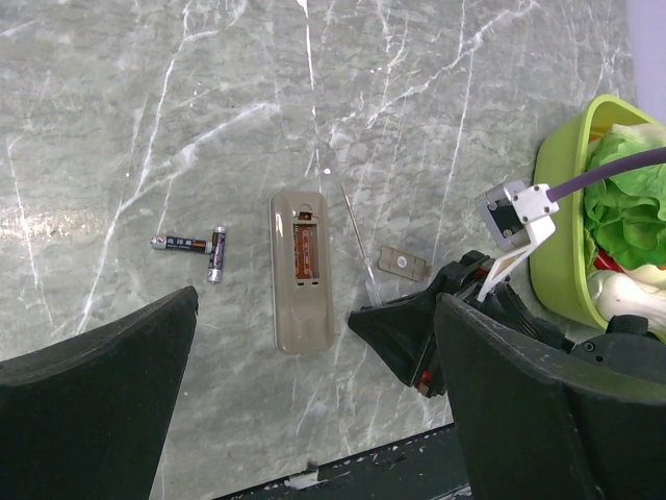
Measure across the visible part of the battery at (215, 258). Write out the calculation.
Physical span ~ 4.4 cm
Endpoints: (213, 283), (219, 226)
Span in the image = sqrt((219 - 213)**2 + (283 - 226)**2) = 57 px
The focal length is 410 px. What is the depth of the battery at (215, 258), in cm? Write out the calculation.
Depth = focal length * physical span / span in the image = 410 * 4.4 / 57 = 31.6 cm
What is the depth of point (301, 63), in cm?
36.9
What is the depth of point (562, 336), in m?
0.258
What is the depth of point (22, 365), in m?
0.079
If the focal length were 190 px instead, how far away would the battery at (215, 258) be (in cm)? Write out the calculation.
Depth = focal length * physical span / span in the image = 190 * 4.4 / 57 = 14.7 cm
